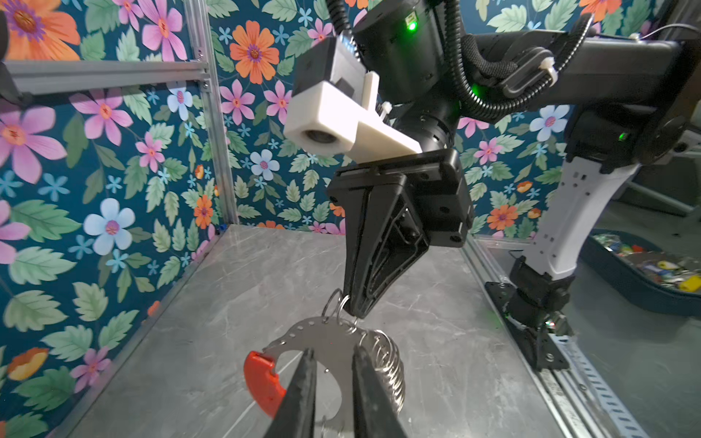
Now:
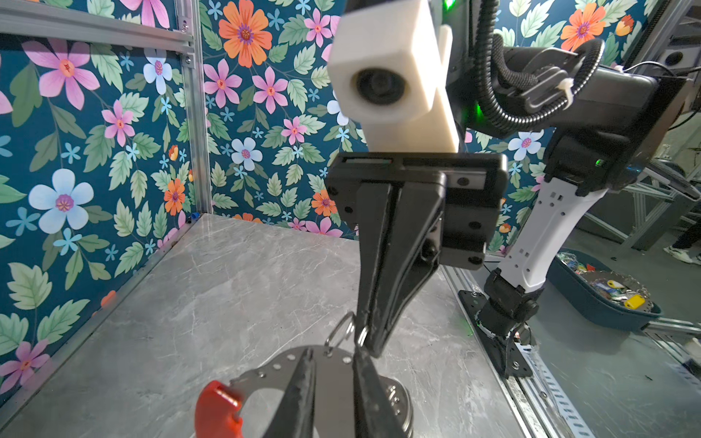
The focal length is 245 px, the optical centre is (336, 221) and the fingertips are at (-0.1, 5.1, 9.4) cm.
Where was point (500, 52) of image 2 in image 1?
[474, 50]
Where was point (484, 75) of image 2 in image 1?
[458, 75]
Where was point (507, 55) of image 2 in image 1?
[489, 45]
